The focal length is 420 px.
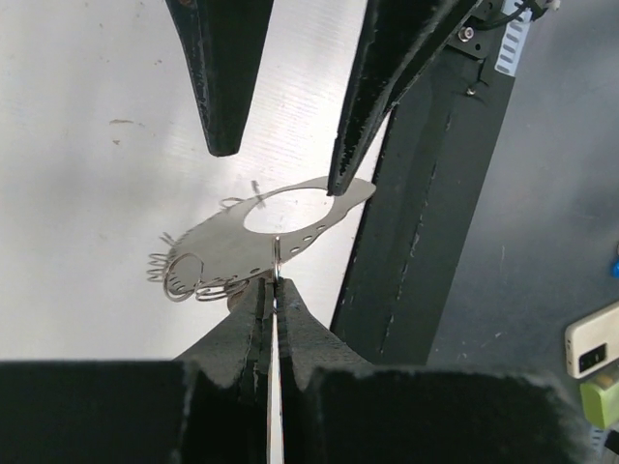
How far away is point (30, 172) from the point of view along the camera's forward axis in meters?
0.307

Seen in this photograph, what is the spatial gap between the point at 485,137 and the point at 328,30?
20.4 centimetres

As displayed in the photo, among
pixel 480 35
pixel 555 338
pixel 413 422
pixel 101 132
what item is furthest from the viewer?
pixel 555 338

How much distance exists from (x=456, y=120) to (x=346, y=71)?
0.430 feet

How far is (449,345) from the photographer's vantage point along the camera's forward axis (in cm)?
49.8

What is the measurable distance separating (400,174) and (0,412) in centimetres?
42.1

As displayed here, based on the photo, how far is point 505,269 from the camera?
50.7 cm

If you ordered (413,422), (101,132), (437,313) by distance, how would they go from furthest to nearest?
1. (437,313)
2. (101,132)
3. (413,422)

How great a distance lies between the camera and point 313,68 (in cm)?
37.4

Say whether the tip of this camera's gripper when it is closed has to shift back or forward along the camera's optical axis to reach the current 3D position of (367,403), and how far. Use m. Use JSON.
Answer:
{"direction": "back", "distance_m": 0.117}

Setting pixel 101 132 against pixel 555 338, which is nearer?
pixel 101 132

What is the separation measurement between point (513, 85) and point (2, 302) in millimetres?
526

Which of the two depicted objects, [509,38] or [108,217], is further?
[509,38]

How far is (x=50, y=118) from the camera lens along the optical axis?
30.5 centimetres

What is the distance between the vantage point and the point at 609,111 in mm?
520

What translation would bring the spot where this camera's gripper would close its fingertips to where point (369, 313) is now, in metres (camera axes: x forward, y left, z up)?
(0.299, -0.075, -0.066)

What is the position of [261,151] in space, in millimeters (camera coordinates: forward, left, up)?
(370, 43, 71)

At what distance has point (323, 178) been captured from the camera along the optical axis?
0.388 meters

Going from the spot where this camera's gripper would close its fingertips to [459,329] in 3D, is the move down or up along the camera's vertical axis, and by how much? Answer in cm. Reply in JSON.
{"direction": "down", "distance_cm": 9.3}

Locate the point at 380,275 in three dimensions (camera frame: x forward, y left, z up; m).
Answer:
(0.443, -0.073, -0.045)

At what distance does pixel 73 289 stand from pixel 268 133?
0.211 meters

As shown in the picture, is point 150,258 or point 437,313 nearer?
point 150,258

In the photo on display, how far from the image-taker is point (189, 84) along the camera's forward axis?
33.8 centimetres

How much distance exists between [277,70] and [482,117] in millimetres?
227

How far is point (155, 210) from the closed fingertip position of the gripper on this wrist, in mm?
234

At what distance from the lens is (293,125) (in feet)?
1.236

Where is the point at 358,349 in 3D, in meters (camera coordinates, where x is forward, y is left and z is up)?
(0.452, -0.051, -0.125)
